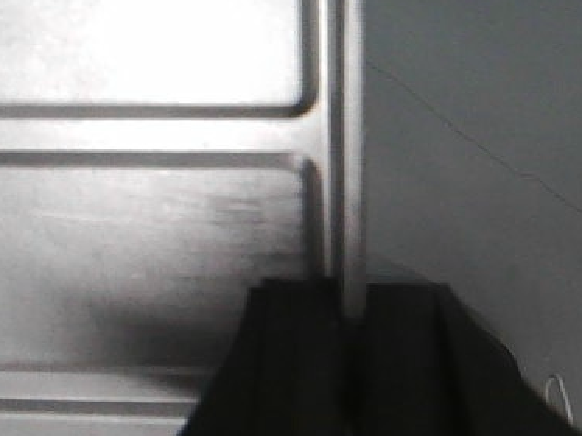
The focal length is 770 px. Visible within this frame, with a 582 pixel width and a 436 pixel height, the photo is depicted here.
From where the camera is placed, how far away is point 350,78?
0.353 ft

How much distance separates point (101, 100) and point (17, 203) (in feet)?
0.076

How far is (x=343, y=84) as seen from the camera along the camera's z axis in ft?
0.354

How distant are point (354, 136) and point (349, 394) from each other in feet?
0.121

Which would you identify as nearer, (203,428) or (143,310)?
(203,428)

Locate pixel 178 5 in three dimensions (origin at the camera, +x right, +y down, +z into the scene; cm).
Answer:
(-1.6, -3.0, 10.8)

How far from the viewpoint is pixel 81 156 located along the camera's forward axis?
120 millimetres

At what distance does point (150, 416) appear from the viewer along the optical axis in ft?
0.448

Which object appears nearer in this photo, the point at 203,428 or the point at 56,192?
the point at 203,428

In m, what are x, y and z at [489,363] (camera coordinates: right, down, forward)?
(0.023, 0.017, 0.090)

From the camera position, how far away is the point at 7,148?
12.0 cm

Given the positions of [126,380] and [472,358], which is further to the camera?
[126,380]

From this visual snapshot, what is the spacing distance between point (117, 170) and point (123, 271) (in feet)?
0.059

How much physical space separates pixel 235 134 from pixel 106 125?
0.064 ft

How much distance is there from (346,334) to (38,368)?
0.208 ft

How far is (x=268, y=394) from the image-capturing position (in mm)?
88

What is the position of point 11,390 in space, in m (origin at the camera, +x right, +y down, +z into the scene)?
(-0.048, 0.029, 0.141)

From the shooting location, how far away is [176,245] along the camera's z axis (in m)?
0.126

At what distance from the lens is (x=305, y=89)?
0.110 metres

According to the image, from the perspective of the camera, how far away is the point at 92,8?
4.33 inches
